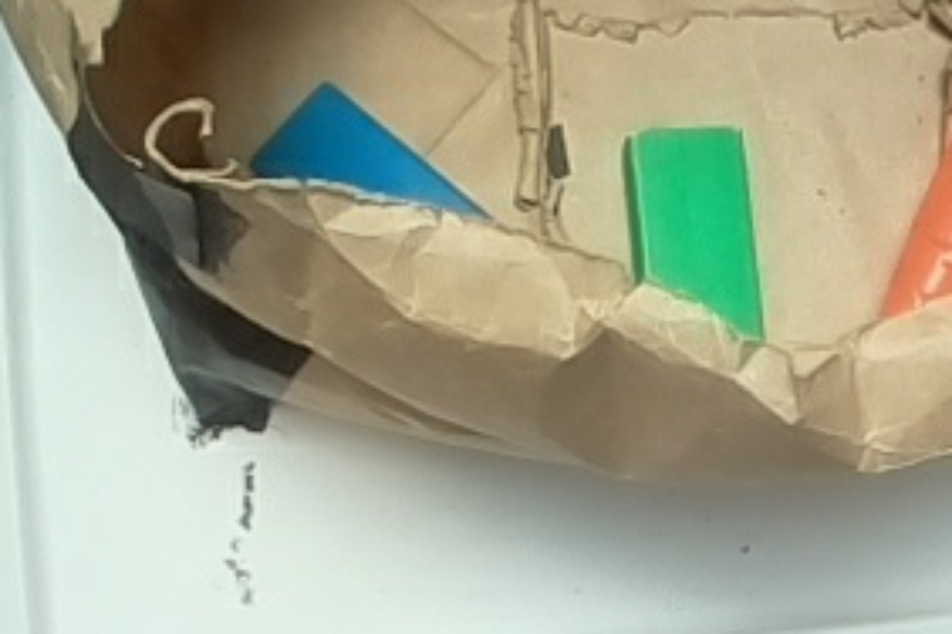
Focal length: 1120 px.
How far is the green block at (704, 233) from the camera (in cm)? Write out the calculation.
Real size ≈ 3.0 cm
Opposite edges: (632, 242), (749, 229)
Size in the image = sqrt((749 - 632)^2 + (242 - 229)^2) = 118 px
Distance = focal length * real size / size in the image = 1120 * 3.0 / 118 = 28.5 cm
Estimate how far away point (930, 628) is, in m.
0.291
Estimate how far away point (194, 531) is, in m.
0.291
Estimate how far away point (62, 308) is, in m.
0.295
